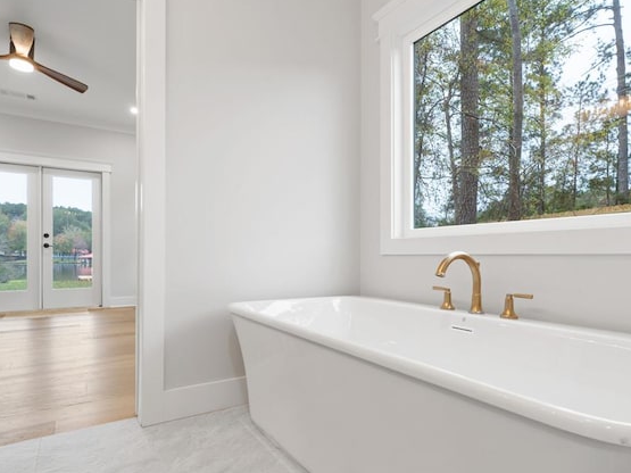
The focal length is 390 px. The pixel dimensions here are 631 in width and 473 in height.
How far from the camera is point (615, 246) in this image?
1.34 metres

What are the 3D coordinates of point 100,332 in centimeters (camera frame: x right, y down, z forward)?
(-205, 92, 366)

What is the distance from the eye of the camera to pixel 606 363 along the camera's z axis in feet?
3.76

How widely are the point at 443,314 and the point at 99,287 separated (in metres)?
5.05

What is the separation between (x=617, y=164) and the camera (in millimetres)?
1515

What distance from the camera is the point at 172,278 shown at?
188 centimetres

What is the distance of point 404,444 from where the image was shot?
1012 millimetres

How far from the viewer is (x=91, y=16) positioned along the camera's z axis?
2.91 m

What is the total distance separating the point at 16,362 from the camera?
268 cm

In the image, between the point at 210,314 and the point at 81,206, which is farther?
the point at 81,206

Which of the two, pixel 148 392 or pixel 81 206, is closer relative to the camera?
pixel 148 392

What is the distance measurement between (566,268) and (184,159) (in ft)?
5.67

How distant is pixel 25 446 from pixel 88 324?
2764mm

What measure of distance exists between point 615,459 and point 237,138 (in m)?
1.91

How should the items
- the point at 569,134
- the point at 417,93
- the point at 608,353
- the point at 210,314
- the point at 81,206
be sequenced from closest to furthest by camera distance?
1. the point at 608,353
2. the point at 569,134
3. the point at 210,314
4. the point at 417,93
5. the point at 81,206

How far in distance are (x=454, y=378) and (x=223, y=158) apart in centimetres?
161

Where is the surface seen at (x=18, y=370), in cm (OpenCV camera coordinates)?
(-195, 88, 251)

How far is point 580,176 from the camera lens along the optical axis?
1628 millimetres

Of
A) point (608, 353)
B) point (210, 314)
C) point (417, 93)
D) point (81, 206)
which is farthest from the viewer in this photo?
point (81, 206)

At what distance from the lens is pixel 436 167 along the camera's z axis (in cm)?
227

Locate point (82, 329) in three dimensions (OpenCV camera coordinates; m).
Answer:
(-2.32, 0.92, 3.81)

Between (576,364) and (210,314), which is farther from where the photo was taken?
(210,314)

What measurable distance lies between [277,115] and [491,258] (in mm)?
1353
